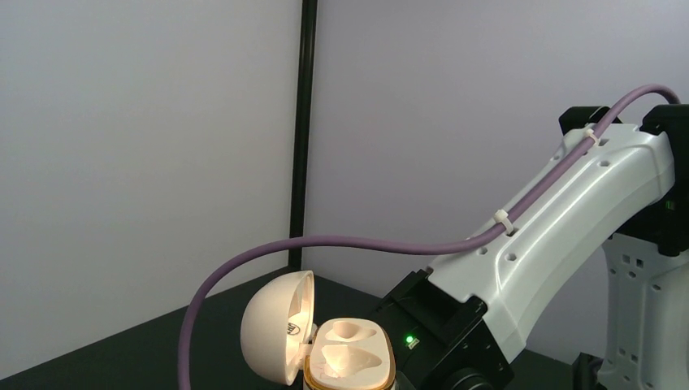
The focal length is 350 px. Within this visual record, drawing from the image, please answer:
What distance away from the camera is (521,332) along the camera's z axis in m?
0.20

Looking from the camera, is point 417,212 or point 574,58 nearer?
point 574,58

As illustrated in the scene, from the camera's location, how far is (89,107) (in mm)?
561

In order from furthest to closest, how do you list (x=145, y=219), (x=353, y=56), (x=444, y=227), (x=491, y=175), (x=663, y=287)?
(x=353, y=56) → (x=444, y=227) → (x=491, y=175) → (x=145, y=219) → (x=663, y=287)

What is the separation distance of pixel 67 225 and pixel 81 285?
0.362ft

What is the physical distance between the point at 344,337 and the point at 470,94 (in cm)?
66.4

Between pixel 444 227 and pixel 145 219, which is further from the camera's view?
pixel 444 227

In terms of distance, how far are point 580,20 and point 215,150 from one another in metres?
0.76

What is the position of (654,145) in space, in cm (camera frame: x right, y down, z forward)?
(19.6, -3.4, 22.3)

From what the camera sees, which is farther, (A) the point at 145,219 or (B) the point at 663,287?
(A) the point at 145,219

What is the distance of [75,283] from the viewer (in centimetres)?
59.0

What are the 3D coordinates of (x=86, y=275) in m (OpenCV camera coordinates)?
(-0.449, 0.133, 0.602)

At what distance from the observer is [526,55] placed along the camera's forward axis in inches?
26.95

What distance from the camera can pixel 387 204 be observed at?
886mm

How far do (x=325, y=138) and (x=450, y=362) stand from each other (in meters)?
0.83

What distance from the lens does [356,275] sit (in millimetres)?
963

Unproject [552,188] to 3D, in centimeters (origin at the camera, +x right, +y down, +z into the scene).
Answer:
(13.4, -0.6, 23.0)

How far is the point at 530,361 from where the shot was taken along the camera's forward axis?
2.133 feet

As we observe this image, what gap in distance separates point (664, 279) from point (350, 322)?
263mm

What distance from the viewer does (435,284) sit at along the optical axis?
21.9 centimetres

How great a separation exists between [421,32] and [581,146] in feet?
2.11

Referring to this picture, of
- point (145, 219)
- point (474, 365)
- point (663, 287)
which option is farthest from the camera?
point (145, 219)

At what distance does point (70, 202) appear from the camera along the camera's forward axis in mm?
563
